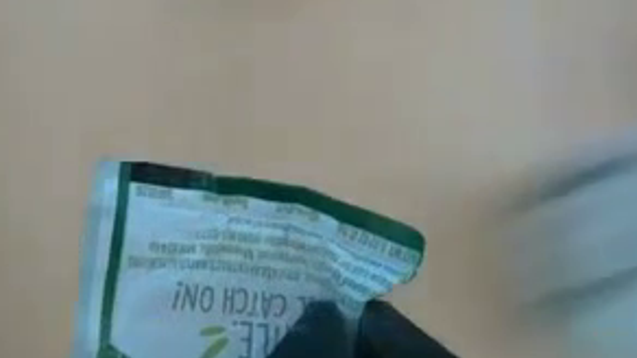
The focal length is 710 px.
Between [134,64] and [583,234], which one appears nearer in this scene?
[134,64]

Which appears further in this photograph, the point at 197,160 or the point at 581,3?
the point at 581,3

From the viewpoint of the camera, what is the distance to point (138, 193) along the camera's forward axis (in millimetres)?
103

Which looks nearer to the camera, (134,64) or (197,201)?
(197,201)

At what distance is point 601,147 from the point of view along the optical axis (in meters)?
0.260

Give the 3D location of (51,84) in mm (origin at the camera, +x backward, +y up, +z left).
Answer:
(-177, 24, 69)

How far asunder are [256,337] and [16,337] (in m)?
0.089

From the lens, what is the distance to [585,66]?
0.265 meters

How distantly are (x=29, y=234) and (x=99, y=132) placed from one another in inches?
1.26

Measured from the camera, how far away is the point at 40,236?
0.170 m

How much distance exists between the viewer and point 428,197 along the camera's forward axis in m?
0.224

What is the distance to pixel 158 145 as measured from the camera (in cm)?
18.8

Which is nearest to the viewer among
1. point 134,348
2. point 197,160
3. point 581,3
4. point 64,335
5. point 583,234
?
point 134,348

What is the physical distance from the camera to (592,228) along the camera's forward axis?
21.7 cm

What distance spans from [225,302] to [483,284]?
14.2 cm

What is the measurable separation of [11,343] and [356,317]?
4.11 inches

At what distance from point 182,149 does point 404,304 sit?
0.267 ft

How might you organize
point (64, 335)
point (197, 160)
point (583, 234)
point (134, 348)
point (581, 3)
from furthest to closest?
1. point (581, 3)
2. point (583, 234)
3. point (197, 160)
4. point (64, 335)
5. point (134, 348)

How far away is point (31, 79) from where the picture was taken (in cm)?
17.5

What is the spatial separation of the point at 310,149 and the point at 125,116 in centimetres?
5.5

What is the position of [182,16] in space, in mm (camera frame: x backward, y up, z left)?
(-197, 45, 38)

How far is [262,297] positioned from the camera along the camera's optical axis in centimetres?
10.4

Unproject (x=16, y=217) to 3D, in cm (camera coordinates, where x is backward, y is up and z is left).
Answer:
(-16.8, -0.9, 7.5)
